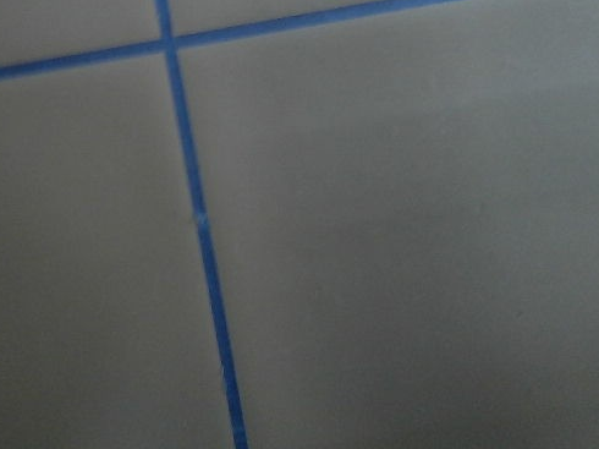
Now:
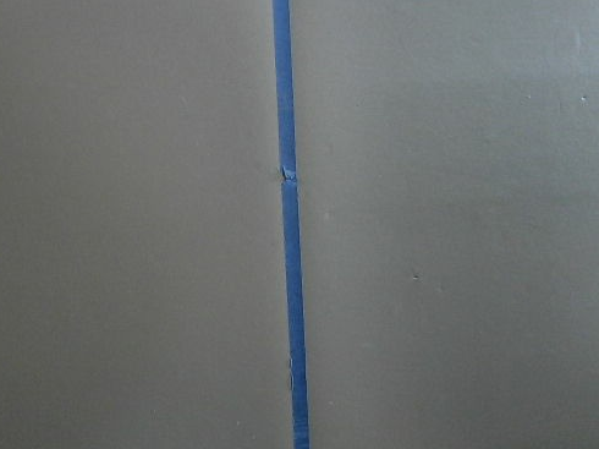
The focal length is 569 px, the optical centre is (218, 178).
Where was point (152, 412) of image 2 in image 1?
[115, 421]
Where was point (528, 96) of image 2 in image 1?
[393, 132]
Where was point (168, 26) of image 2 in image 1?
[90, 114]
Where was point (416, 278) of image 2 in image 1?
[317, 293]
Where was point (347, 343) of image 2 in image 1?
[267, 351]
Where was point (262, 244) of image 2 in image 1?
[186, 277]
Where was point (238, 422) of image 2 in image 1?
[186, 423]
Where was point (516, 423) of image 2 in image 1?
[421, 407]
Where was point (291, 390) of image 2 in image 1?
[225, 394]
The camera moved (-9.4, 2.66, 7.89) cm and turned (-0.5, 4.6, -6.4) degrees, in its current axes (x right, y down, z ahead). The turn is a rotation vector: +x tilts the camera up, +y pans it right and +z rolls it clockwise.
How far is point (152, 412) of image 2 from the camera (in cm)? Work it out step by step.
In image 1: (115, 421)
Lens distortion: small
Without the rotation = (115, 421) rotated by (0.5, -4.6, 6.4) degrees = (41, 404)
Parallax in x = 41 - 152 = -111 px
Pixels from centre = 41 - 218 = -177 px
Depth = (focal length · move right - pixels from centre · move ahead) / parallax = (569 · (-9.4) - (-177) · 7.89) / (-111) = (-5348.6 - (-1396.53)) / (-111) = -3952.07 / (-111) = 35.6 cm
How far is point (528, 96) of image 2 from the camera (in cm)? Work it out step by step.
In image 1: (393, 132)
Lens distortion: small
Without the rotation = (393, 132) rotated by (0.5, -4.6, 6.4) degrees = (348, 145)
Parallax in x = 348 - 528 = -180 px
Pixels from centre = 348 - 218 = 130 px
Depth = (focal length · move right - pixels from centre · move ahead) / parallax = (569 · (-9.4) - 130 · 7.89) / (-180) = (-5348.6 - 1025.7) / (-180) = -6374.3 / (-180) = 35.4 cm
